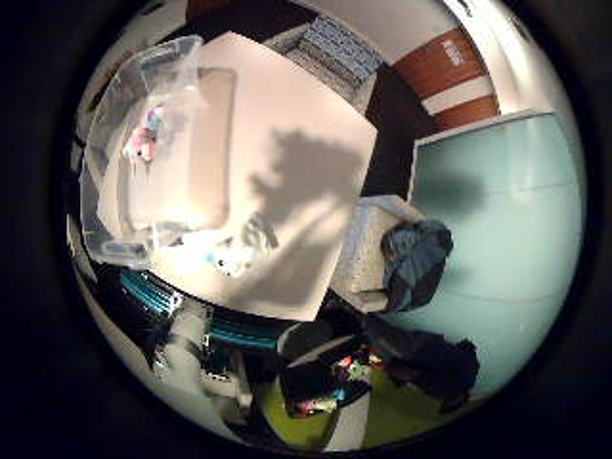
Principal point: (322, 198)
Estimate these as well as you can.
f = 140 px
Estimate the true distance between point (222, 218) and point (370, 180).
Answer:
Best guess: 158.8 centimetres.
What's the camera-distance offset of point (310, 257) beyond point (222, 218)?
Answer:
10.7 centimetres more distance.
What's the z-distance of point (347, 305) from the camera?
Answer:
It's about 134.3 centimetres away.
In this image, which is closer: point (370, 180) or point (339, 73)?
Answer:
Pretty sure it's point (339, 73).
